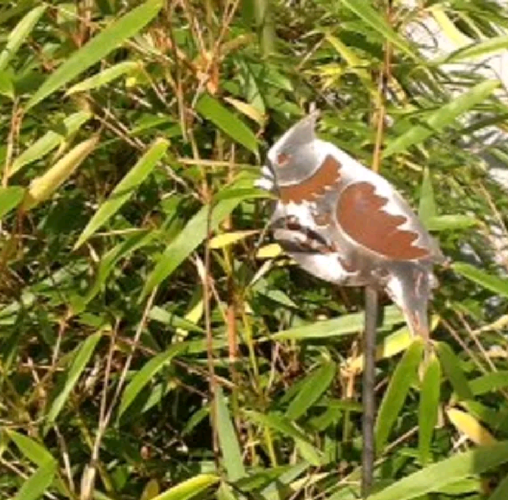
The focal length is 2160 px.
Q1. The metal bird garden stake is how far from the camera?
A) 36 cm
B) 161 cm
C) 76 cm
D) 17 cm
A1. B

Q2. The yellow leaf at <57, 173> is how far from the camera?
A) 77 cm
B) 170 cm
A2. B

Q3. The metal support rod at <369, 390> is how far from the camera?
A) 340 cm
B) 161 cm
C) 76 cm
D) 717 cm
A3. B

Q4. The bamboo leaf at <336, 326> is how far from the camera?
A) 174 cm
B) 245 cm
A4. A

